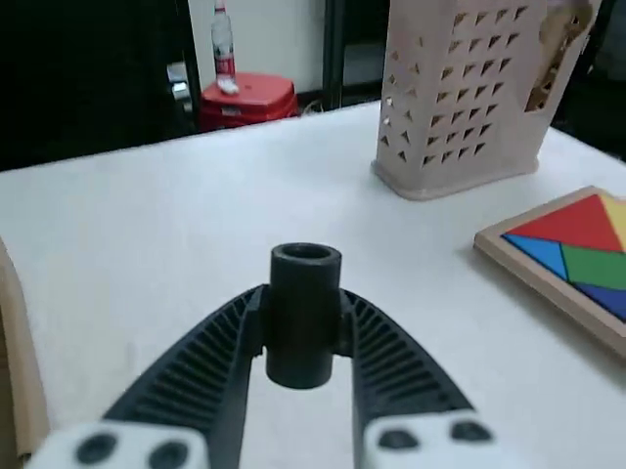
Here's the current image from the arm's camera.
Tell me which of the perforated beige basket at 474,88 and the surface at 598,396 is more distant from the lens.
The perforated beige basket at 474,88

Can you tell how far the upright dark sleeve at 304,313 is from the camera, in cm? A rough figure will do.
12 cm

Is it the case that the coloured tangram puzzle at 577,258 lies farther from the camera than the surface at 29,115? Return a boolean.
False

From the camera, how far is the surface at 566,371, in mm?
226 mm

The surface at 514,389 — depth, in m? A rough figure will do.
0.22 m

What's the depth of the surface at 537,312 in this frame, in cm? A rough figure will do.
26 cm

